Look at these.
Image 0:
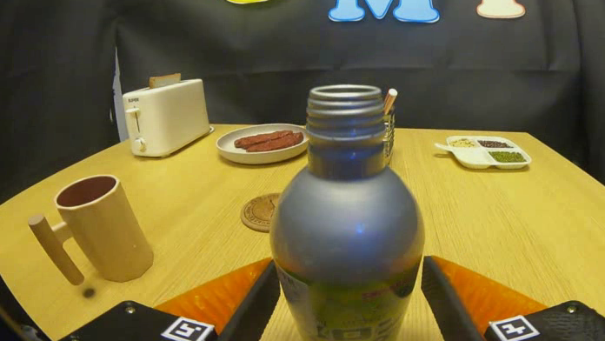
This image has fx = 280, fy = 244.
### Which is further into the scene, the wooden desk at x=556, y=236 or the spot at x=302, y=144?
Farther: the spot at x=302, y=144

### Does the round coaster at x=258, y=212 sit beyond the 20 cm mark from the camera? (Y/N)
Y.

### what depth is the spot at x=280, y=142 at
53.6 cm or so.

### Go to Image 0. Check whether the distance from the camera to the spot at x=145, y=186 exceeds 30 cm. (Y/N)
Y.

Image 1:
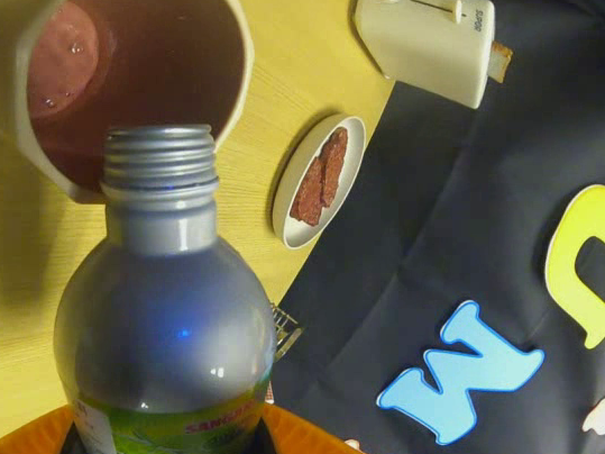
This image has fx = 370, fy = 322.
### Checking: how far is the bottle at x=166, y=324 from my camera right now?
Looks like 7.2 cm.

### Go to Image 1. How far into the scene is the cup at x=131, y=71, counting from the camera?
Close to 13.7 cm.

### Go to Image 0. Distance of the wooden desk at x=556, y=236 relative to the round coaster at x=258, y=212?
33.9 cm or so.

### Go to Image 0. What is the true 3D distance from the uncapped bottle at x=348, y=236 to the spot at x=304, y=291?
Just about 3.5 cm.

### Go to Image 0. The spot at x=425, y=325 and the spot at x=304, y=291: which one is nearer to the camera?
The spot at x=304, y=291 sits closer.

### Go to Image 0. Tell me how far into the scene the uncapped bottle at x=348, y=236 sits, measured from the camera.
Depth: 8.9 cm.

